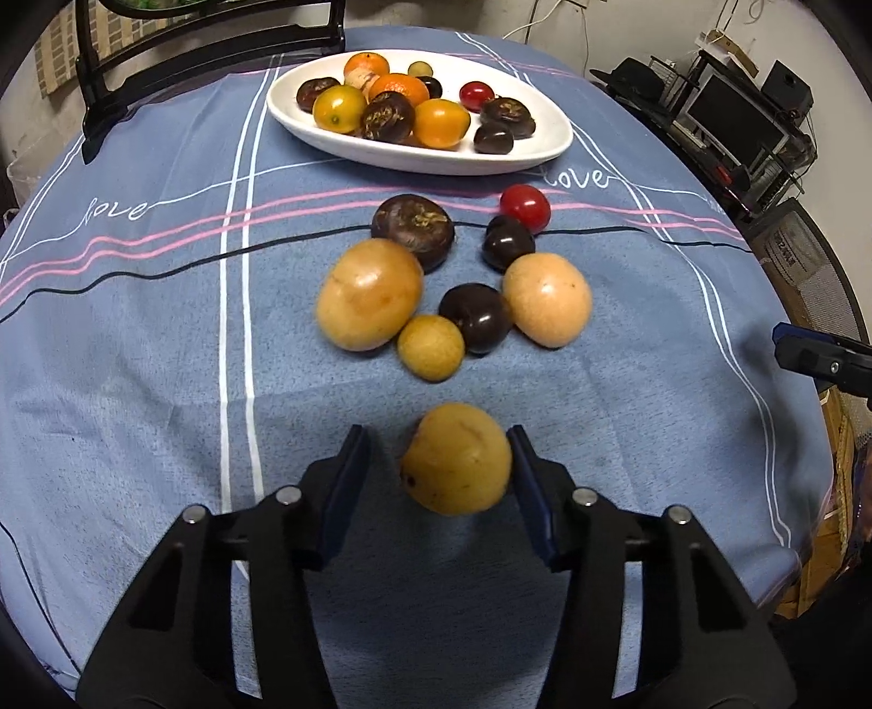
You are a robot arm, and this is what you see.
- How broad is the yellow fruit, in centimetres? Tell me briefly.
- Edge to edge, the yellow fruit spans 3.4 cm.
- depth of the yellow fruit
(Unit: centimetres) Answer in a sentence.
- The distance from the camera to the yellow fruit comes out to 9.6 cm.
